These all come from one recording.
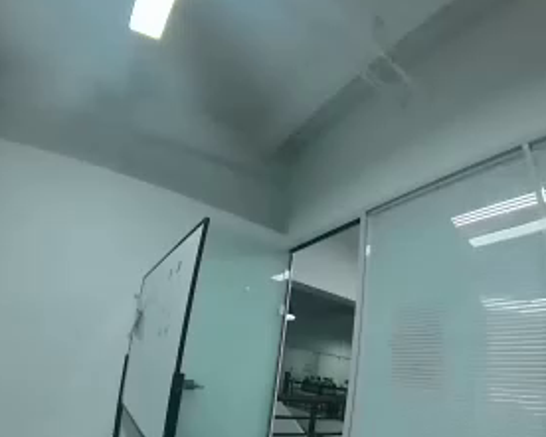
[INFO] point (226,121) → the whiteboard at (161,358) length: 2.65 metres.
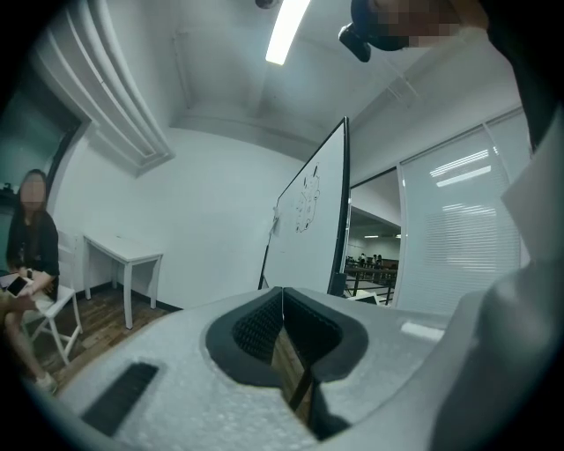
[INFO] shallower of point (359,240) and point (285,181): Point (285,181).
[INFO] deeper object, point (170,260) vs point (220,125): Point (220,125).
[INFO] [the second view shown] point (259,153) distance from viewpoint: 1.83 metres.
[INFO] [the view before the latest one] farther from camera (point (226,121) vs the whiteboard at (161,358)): Point (226,121).
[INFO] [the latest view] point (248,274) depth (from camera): 1.60 metres.
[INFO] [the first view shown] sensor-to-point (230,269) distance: 2.55 metres.
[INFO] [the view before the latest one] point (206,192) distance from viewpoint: 2.80 metres.
